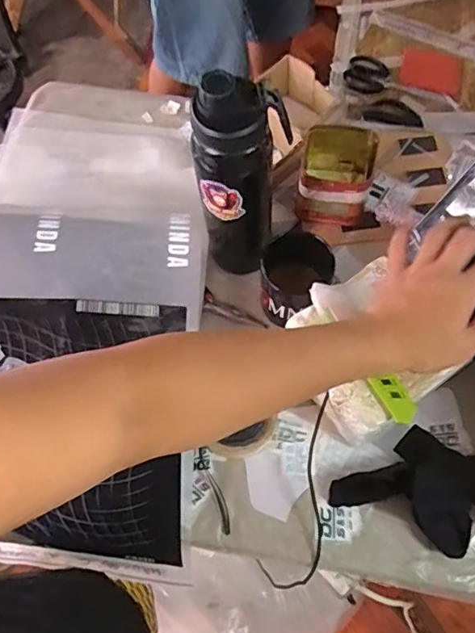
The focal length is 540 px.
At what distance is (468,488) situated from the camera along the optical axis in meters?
0.522

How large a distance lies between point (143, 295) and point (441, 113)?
1.774ft

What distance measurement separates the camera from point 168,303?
60.5 centimetres

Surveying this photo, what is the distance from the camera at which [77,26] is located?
2249mm

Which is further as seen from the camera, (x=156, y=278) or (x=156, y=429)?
(x=156, y=278)

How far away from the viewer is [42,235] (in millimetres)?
624

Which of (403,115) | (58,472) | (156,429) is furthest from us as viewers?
(403,115)

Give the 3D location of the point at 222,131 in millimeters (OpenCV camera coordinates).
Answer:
(-13, -160, 476)

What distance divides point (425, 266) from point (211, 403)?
0.229m

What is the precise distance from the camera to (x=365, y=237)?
70.5 centimetres

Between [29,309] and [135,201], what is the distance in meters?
0.214

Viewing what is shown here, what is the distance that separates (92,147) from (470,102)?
57.6 cm

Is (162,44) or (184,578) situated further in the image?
(162,44)

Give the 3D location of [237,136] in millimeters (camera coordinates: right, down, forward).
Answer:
(1, -153, 471)

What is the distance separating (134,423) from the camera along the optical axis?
0.353 metres

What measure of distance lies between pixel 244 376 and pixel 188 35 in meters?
1.071

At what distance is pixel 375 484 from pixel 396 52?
0.697m

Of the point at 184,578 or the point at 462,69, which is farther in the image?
the point at 462,69

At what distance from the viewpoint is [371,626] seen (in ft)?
3.791

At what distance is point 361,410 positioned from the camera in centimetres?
50.9

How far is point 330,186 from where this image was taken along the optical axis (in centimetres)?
64.1

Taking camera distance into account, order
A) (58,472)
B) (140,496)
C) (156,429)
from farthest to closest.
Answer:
(140,496), (156,429), (58,472)

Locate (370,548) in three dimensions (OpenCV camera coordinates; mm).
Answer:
(141, 247, 555)
